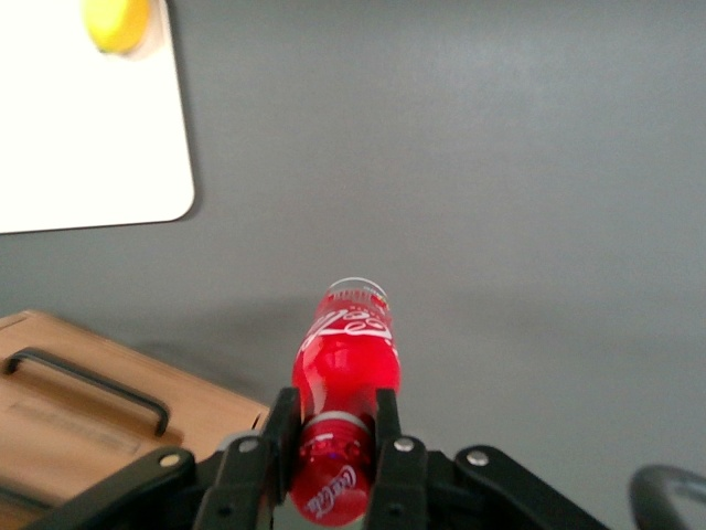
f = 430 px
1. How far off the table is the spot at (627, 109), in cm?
Its height is 0.0 centimeters.
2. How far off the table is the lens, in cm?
It's 51.2 centimeters up.
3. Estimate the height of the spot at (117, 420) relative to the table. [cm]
Its height is 14.1 centimeters.
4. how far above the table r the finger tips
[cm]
I'd estimate 37.2 centimeters.
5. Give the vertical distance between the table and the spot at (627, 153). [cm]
It's 0.0 centimeters up.
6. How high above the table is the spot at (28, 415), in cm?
It's 17.6 centimeters up.
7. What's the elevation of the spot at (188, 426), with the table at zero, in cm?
It's 10.6 centimeters up.
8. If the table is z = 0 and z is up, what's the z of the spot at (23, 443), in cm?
It's 20.4 centimeters up.
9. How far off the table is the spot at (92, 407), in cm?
Its height is 13.7 centimeters.
